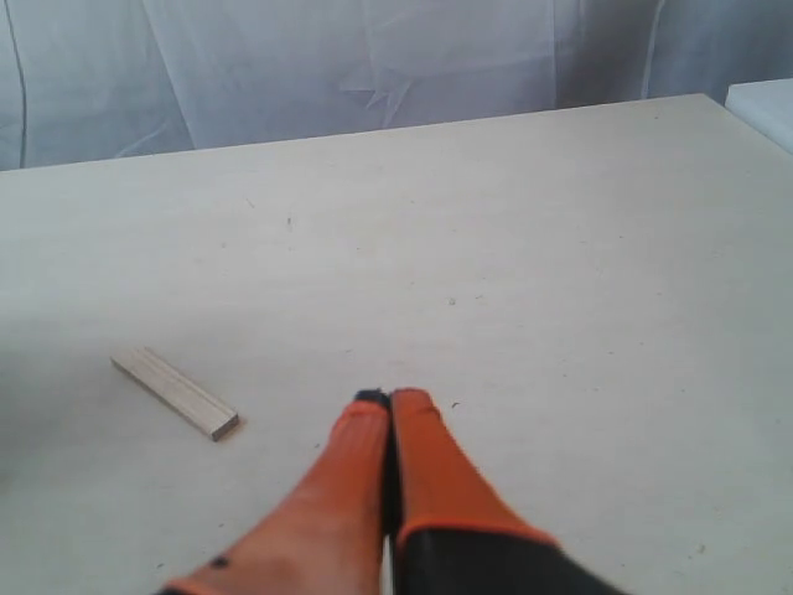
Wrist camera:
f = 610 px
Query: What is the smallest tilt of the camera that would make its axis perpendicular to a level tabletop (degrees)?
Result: Approximately 52°
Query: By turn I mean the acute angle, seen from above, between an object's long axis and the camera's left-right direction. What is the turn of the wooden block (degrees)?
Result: Approximately 39°
